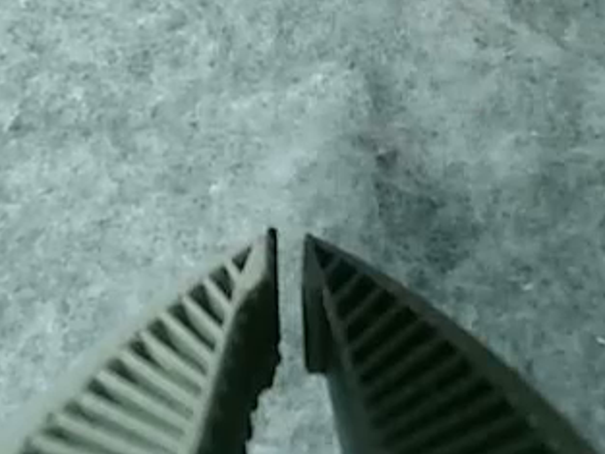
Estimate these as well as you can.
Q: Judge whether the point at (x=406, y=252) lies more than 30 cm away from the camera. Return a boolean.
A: False
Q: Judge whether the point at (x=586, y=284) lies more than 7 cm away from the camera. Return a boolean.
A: True
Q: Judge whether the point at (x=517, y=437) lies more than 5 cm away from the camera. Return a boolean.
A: True
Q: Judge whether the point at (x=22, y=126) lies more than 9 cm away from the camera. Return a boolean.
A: True
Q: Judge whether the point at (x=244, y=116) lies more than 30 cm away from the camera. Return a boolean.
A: False
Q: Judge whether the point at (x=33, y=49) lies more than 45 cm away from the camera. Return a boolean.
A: False
